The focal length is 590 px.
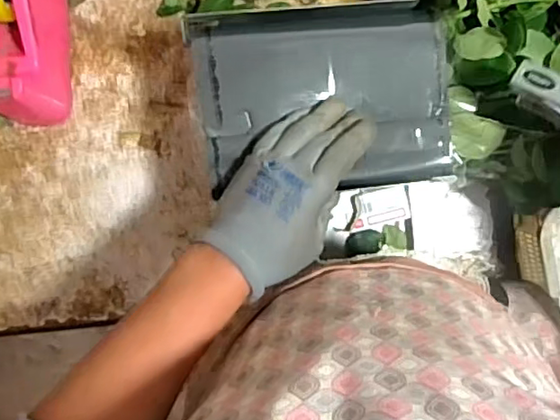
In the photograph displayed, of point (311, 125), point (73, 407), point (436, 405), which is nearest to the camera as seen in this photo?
point (436, 405)

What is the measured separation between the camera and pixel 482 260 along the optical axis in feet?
2.137

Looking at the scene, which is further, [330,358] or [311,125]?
[311,125]

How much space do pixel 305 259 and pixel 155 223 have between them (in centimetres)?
24.5

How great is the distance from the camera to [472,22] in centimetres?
49.3

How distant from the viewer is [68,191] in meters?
0.648

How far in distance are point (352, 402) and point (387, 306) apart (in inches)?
4.12

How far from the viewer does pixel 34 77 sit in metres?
0.569

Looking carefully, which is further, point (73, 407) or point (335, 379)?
point (73, 407)

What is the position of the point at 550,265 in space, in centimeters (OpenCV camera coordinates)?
(51.9, 10.6, 109.1)

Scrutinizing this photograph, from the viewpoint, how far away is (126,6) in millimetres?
634

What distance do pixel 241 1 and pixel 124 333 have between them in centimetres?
35.8

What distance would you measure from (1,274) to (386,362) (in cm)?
47.6

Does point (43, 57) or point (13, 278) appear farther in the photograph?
point (13, 278)

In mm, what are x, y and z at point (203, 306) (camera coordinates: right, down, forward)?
(-53, 69, 429)

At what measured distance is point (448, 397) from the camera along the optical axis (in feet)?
0.949

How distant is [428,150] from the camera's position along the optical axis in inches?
19.41

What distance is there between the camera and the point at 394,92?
1.627 ft

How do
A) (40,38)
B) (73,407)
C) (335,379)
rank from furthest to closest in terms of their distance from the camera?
1. (40,38)
2. (73,407)
3. (335,379)

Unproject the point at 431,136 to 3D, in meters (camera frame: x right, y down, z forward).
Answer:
(0.130, -0.063, 0.494)

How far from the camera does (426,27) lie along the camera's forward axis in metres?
0.489

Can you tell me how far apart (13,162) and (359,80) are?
1.238 feet

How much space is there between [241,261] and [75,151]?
0.296 m
